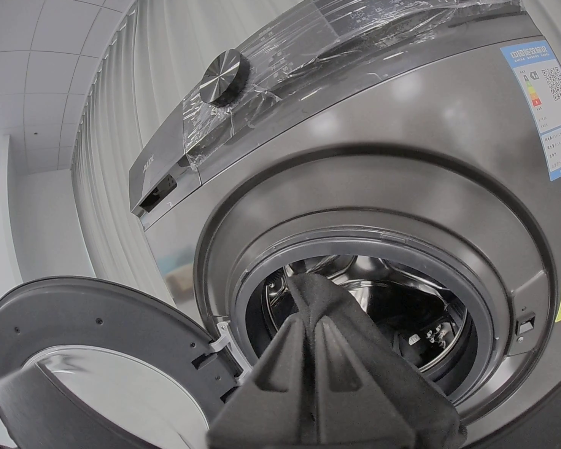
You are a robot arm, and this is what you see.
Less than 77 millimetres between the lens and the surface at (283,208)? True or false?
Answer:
false
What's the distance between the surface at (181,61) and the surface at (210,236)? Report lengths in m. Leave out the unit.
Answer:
0.990
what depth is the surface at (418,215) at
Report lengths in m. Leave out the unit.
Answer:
0.131
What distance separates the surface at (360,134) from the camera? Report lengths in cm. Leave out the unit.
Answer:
12.9
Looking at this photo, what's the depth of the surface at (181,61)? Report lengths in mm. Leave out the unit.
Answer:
713
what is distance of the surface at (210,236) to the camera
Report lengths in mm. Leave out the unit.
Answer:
244
